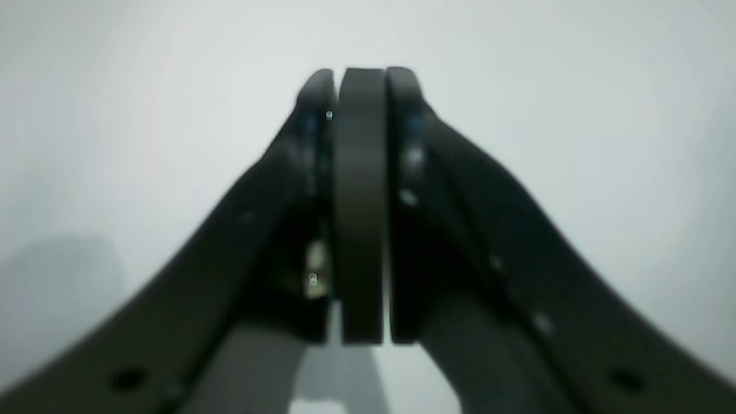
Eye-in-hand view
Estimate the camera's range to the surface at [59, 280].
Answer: Roughly 7.8 inches from the viewpoint.
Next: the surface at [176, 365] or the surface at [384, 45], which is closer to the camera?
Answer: The surface at [176, 365] is nearer the lens.
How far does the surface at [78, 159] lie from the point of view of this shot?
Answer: Around 7.9 inches.
